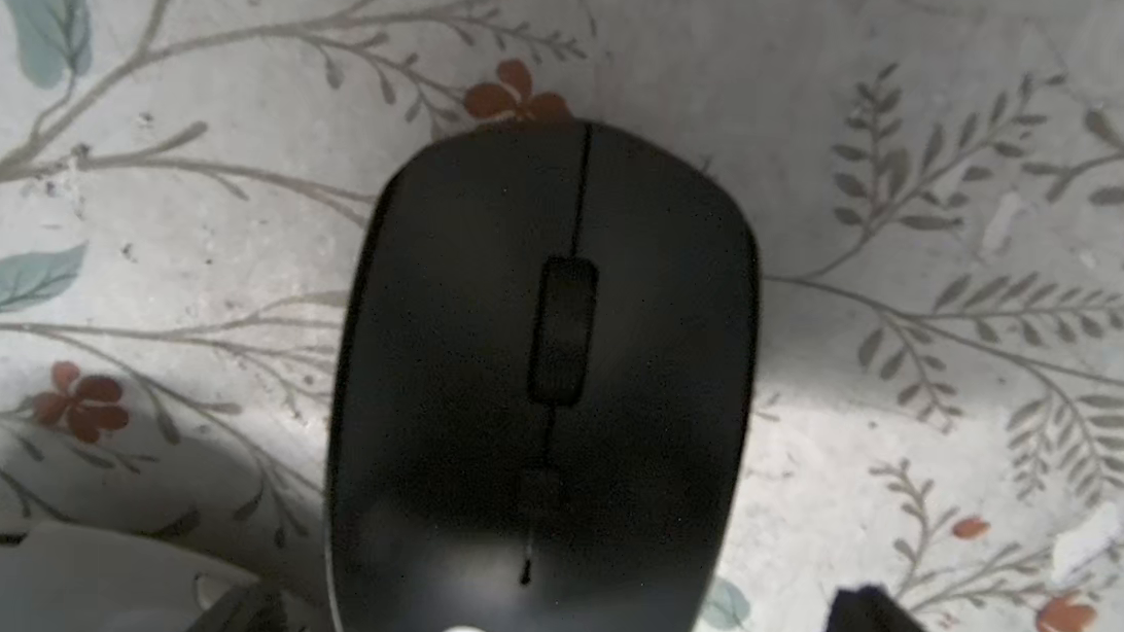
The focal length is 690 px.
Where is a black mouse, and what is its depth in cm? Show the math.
Pixel: (542, 412)
Edge pixels: (332, 401), (742, 459)
Span in the image = √((742 − 332)² + (459 − 401)²) = 414 px
Physical span ≈ 5.5 cm
Distance from the camera = focal length × physical span ÷ span in the image = 690 × 5.5 ÷ 414 = 9.2 cm
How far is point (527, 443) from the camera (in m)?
0.090
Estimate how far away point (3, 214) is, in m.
0.106
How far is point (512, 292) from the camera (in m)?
0.088
